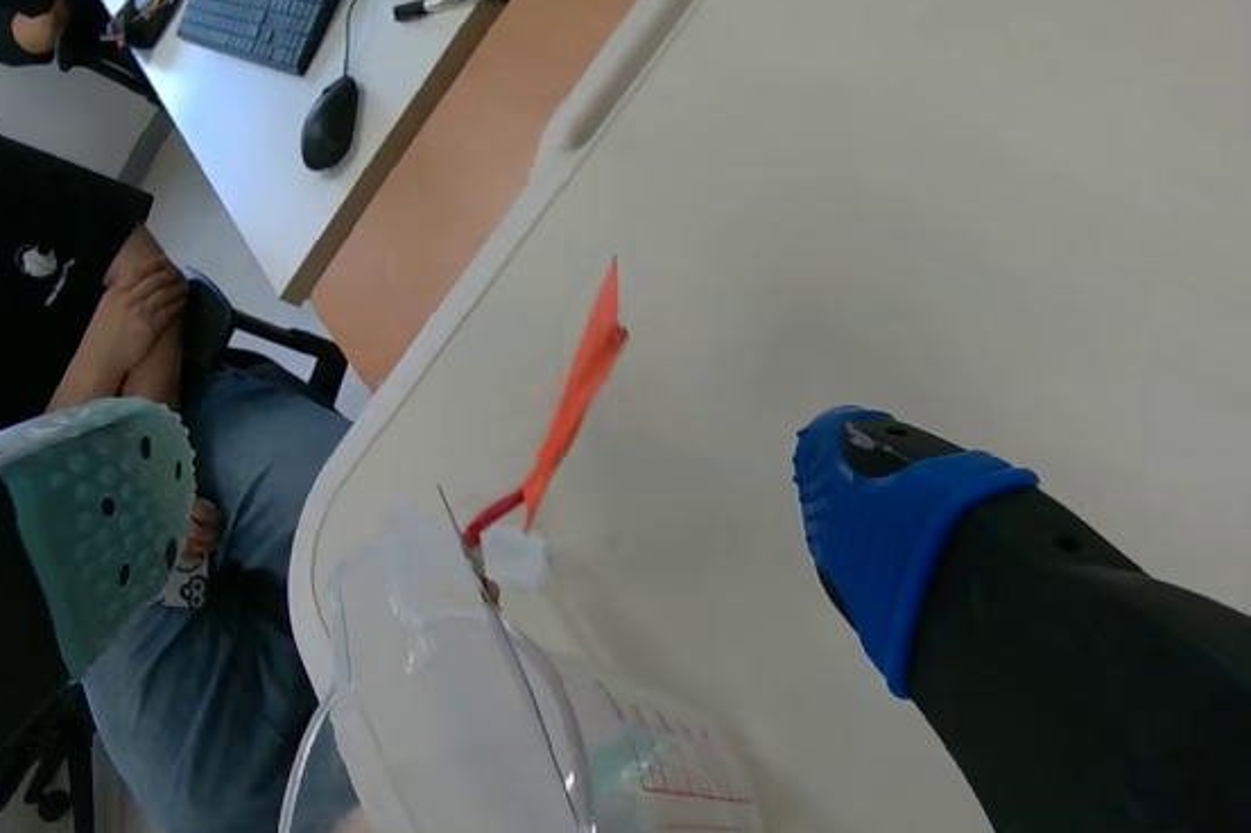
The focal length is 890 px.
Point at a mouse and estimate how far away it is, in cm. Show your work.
Pixel: (329, 127)
Endpoints: (320, 169), (338, 80)
Size in pixels = √((338 - 320)² + (169 - 80)²) = 91 px
Actual size ≈ 9.1 cm
Depth = focal length × actual size / size in pixels = 890 × 9.1 / 91 = 89.0 cm
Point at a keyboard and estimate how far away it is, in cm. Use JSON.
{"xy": [263, 14], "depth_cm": 104.7}
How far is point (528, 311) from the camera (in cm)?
32.7
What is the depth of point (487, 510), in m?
0.309
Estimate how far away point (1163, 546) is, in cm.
18.7
